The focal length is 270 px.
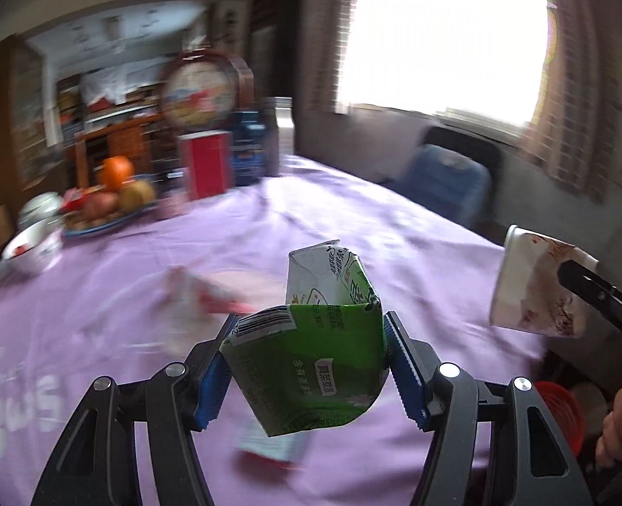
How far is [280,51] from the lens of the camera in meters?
1.431

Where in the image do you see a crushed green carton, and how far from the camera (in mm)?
(313,362), 95 mm

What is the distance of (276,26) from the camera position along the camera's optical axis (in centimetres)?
135.5

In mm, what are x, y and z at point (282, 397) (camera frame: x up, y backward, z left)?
(-60, -99, 12)

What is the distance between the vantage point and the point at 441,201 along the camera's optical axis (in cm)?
104.3

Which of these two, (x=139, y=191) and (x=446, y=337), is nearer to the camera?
(x=446, y=337)

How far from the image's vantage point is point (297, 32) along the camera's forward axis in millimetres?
1370

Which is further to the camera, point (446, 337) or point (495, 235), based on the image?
point (495, 235)

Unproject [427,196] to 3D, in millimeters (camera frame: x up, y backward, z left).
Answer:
(253, -1105, -522)

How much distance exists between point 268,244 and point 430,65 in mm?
1197

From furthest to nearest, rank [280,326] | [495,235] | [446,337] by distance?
1. [495,235]
2. [446,337]
3. [280,326]

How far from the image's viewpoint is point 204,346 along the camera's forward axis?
3.78 inches

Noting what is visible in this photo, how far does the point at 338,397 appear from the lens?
9.9cm

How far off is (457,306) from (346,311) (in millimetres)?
264

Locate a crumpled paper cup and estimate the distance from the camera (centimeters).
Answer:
(533, 284), 14.7 centimeters

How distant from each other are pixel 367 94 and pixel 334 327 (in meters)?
1.531

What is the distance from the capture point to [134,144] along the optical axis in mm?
1017

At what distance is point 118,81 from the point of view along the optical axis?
3000 mm

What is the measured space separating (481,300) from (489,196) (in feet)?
2.688
